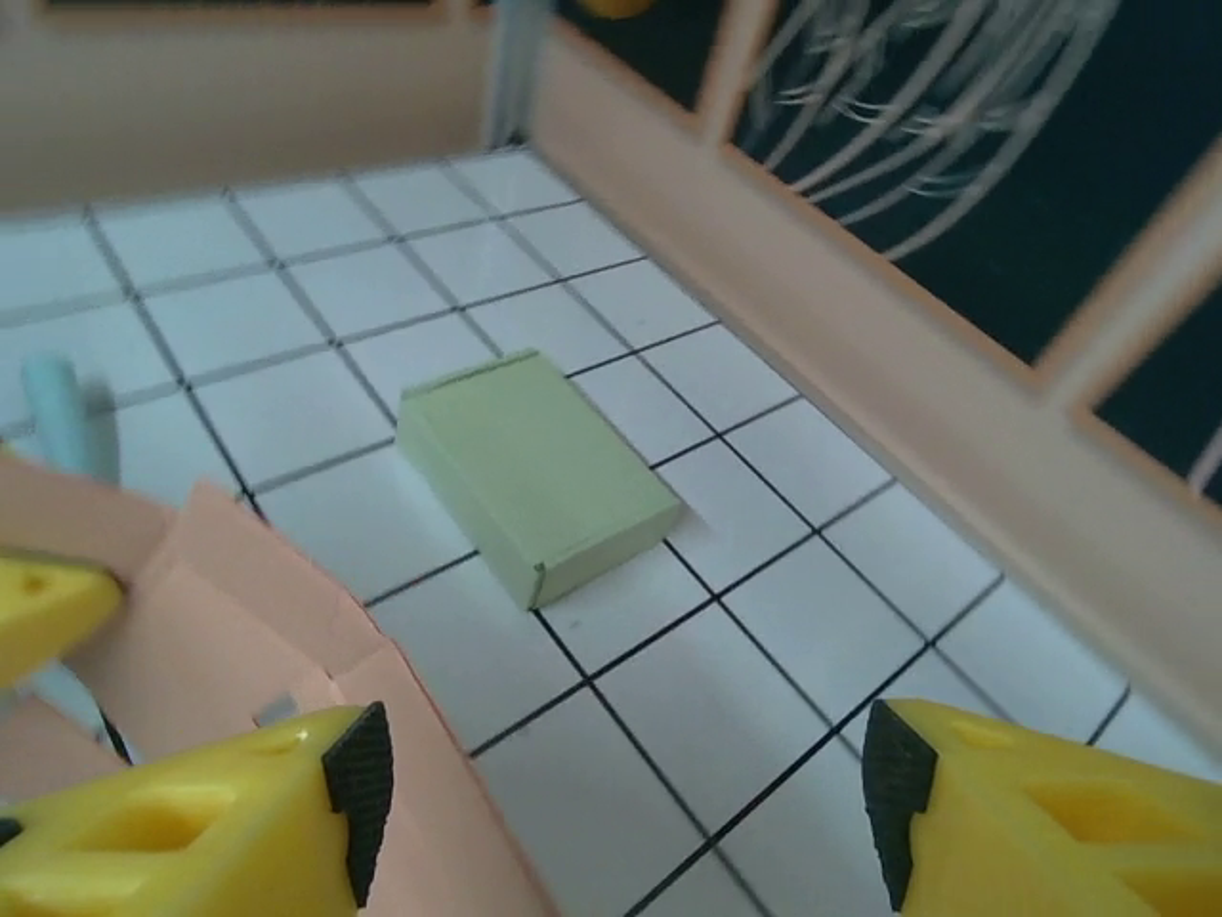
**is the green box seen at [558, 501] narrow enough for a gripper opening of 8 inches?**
yes

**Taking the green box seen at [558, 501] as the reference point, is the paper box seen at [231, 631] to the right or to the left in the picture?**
left

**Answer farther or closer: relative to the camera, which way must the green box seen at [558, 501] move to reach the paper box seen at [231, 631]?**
closer

